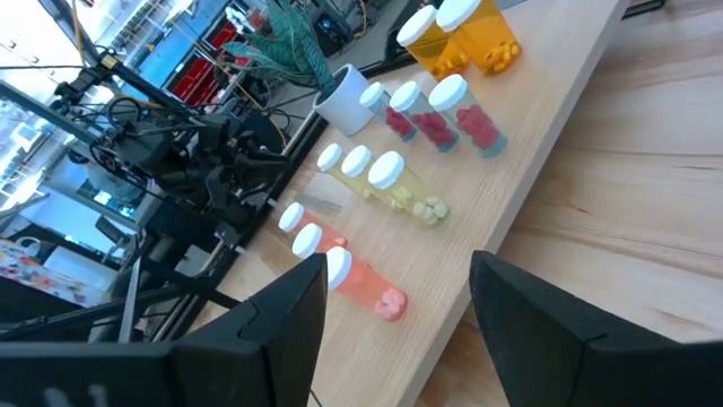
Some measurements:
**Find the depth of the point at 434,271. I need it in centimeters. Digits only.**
25.2

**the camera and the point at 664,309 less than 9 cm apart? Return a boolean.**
false

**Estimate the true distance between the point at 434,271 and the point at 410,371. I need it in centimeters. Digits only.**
6.6

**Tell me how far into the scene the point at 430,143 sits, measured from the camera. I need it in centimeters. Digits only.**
35.0

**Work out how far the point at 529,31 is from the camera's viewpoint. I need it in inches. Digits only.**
13.3

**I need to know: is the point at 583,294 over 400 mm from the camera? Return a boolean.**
false

